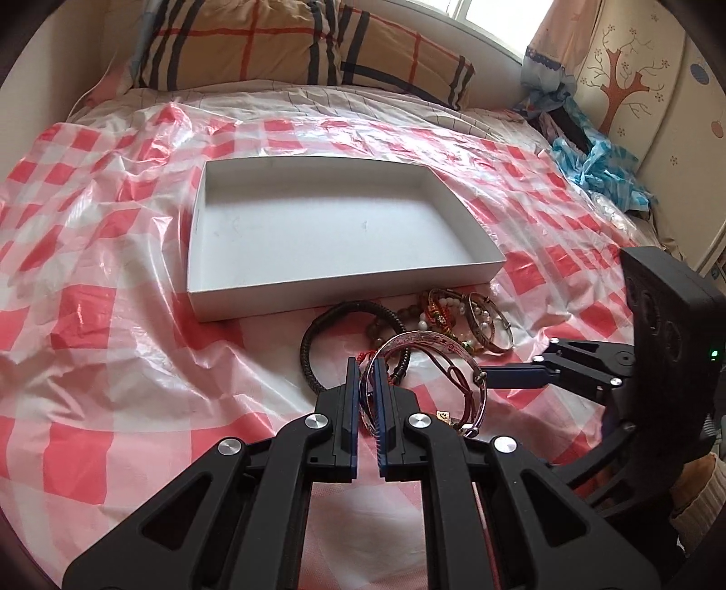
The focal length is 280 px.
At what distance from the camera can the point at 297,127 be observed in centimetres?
46.7

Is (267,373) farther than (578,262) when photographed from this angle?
No

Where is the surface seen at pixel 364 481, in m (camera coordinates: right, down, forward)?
(0.002, 0.092, 0.117)

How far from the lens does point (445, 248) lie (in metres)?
0.304

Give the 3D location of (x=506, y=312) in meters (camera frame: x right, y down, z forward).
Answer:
(0.153, 0.018, 0.267)

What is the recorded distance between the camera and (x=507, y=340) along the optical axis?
9.62 inches

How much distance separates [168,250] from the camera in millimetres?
196

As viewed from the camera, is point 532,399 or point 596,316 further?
point 596,316

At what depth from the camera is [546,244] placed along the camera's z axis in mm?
348

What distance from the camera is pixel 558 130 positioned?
0.960 m

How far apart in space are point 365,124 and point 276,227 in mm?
416

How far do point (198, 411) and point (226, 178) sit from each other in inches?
9.57

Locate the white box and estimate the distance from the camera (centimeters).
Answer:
(254, 299), 17.8 centimeters

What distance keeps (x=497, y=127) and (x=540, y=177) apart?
1.316ft

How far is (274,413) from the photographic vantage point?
0.455ft

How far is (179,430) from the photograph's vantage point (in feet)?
0.408

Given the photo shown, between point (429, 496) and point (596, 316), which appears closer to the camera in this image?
point (429, 496)

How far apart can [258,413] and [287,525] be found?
0.103 m

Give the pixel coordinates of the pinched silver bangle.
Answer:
(431, 344)
